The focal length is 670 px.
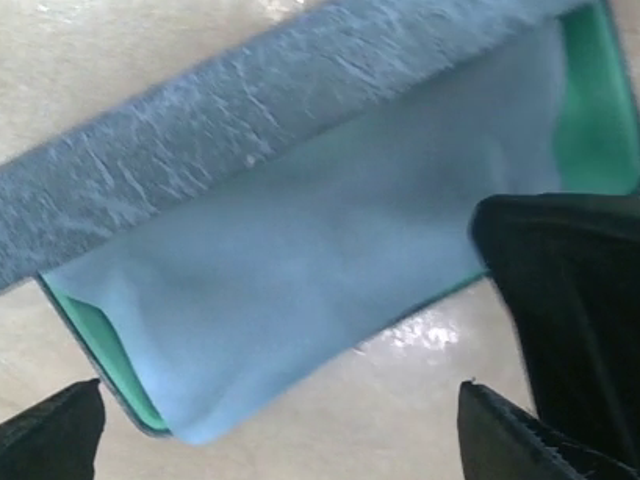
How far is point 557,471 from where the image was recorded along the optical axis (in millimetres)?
91

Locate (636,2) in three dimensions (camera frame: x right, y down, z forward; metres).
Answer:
(0.088, -0.066, 0.191)

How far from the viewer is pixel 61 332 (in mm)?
192

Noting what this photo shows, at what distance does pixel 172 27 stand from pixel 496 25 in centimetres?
9.9

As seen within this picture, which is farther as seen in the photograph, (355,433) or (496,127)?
(355,433)

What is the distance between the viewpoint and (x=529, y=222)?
0.14 m

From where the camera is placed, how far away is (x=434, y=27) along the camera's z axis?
0.10 m

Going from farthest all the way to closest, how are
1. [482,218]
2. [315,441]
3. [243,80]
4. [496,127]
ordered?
[315,441], [496,127], [482,218], [243,80]

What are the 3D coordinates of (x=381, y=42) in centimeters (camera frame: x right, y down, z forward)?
(0.9, -2.9, 10.1)

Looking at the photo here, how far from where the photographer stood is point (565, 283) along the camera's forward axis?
131 mm

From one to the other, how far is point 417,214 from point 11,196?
112 millimetres

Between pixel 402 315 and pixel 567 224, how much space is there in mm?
69

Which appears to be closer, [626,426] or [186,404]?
[626,426]

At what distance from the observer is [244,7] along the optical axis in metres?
0.18

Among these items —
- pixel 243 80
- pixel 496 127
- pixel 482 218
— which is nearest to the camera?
pixel 243 80

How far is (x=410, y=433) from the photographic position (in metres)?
0.22

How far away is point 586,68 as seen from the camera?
17.9 cm

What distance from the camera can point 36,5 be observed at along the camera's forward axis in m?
0.17

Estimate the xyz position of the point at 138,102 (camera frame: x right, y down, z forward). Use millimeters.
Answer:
(-27, -20, 100)

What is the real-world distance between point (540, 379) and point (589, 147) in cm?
7.8

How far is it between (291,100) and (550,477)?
0.216 feet

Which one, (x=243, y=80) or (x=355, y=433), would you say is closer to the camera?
(x=243, y=80)

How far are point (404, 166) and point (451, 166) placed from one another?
13 mm
